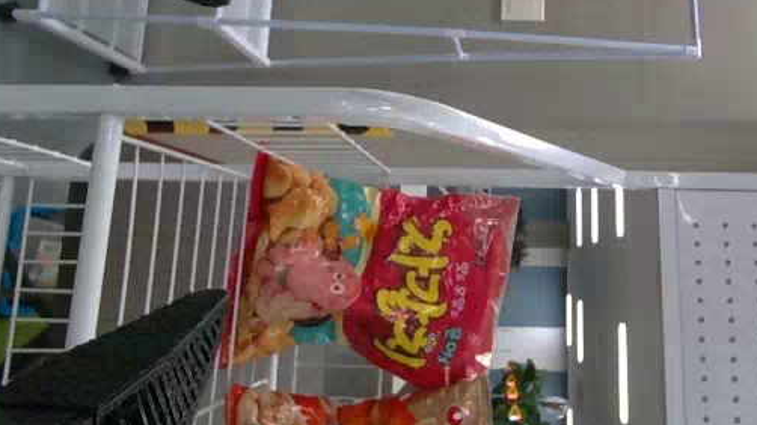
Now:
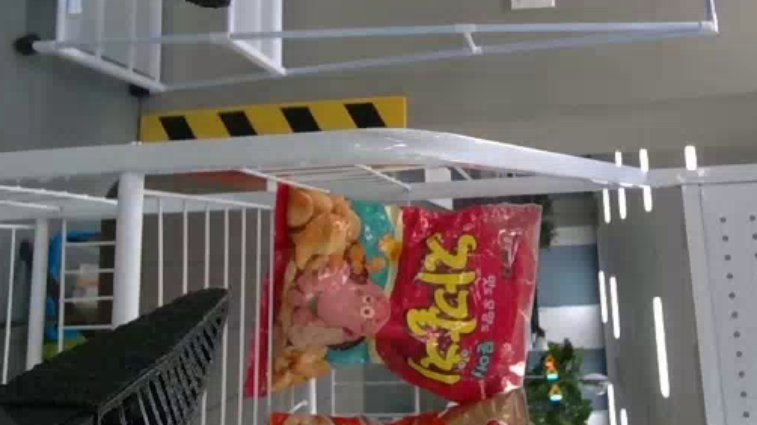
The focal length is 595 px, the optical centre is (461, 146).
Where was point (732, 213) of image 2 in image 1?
[705, 219]
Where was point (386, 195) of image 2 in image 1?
[366, 177]
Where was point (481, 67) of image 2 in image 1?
[467, 73]
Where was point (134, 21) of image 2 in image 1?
out of view
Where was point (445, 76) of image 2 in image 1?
[430, 80]
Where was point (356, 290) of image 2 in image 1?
[328, 266]
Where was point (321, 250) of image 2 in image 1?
[296, 224]
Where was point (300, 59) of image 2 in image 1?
[286, 51]
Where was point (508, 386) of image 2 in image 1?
[473, 375]
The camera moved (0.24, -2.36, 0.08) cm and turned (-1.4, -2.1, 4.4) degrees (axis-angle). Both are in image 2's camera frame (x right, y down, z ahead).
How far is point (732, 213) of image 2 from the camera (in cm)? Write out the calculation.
Match in image 1: (705, 219)
Lens distortion: small
Corrected for the turn = (705, 219) rotated by (1.4, 2.1, -4.4) degrees = (735, 185)
Disparity in y = 185 - 213 = -28 px
Pixels from centre = 185 - 146 = 39 px
Depth = (focal length × move down - pixels from centre × move ahead) / disparity = (595 × (-2.36) - 39 × 0.08) / (-28) = (-1404.2 - 3.12) / (-28) = -1407.32 / (-28) = 50.3 cm
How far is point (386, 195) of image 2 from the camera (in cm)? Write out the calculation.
Match in image 1: (366, 177)
Lens distortion: small
Corrected for the turn = (366, 177) rotated by (1.4, 2.1, -4.4) degrees = (390, 169)
Disparity in y = 169 - 195 = -26 px
Pixels from centre = 169 - 146 = 23 px
Depth = (focal length × move down - pixels from centre × move ahead) / disparity = (595 × (-2.36) - 23 × 0.08) / (-26) = (-1404.2 - 1.84) / (-26) = -1406.04 / (-26) = 54.1 cm
